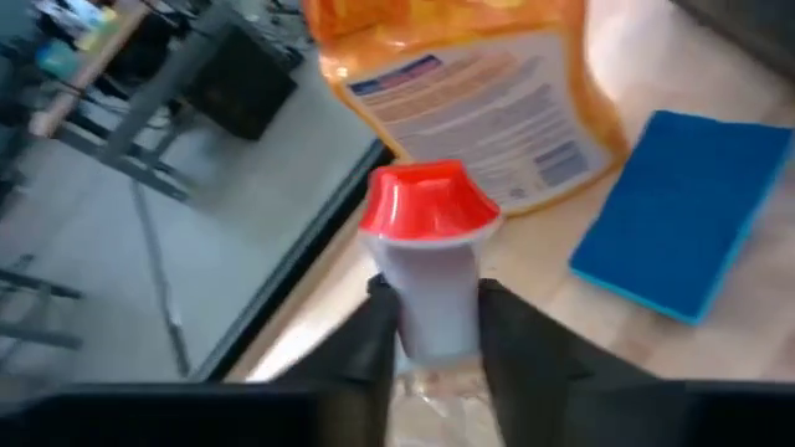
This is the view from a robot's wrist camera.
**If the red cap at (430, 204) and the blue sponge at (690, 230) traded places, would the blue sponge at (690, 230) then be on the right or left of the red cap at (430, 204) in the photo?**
Left

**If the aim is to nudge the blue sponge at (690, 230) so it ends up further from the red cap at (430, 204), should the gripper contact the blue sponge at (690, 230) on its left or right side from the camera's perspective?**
Left

